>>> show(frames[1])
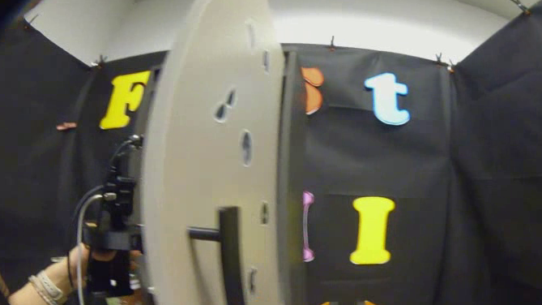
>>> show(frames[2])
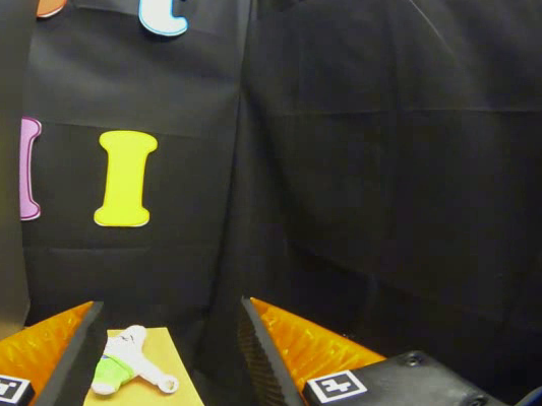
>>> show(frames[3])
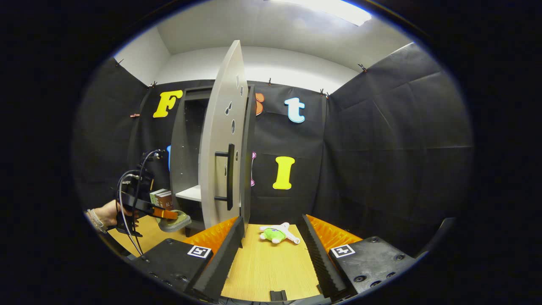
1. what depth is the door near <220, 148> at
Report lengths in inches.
10.5
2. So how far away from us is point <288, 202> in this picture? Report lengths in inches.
42.7
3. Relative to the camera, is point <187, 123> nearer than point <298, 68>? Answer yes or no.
Yes.
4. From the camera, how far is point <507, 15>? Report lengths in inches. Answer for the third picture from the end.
46.1
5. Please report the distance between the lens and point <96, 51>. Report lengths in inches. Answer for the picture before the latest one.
26.4
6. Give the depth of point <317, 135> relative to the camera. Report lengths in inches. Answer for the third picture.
44.9
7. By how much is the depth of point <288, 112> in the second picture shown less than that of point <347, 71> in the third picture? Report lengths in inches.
26.0
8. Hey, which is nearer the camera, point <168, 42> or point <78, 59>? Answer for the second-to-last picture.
point <78, 59>
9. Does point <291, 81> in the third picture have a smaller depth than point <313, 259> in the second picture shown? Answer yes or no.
No.
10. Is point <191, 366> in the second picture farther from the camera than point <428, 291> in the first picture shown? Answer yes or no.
Yes.
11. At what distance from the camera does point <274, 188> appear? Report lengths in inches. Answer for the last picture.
41.7
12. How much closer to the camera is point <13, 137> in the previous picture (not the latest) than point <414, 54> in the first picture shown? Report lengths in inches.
24.8
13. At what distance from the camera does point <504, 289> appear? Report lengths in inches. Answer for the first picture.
17.7
